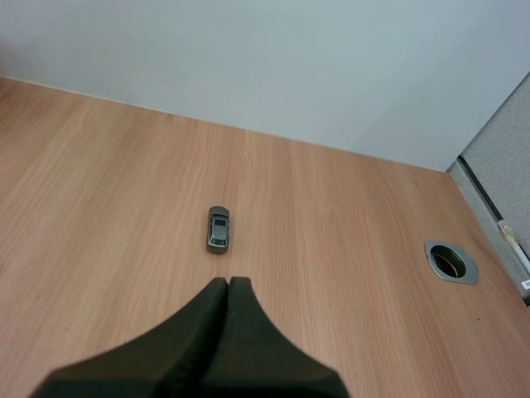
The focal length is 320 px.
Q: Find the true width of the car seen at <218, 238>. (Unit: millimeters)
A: roughly 24 millimeters
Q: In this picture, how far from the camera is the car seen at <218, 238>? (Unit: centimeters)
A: roughly 37.5 centimeters
